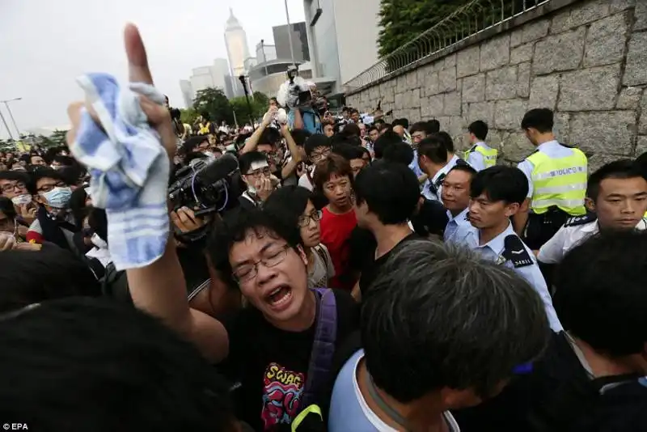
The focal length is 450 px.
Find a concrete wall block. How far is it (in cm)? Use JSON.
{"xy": [589, 89], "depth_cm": 264.6}
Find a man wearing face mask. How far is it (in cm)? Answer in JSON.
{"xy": [52, 210], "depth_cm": 262.5}
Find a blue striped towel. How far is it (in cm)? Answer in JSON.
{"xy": [125, 169], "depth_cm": 70.6}
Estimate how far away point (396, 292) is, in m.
0.86
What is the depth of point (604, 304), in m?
0.95
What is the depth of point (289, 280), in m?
1.20
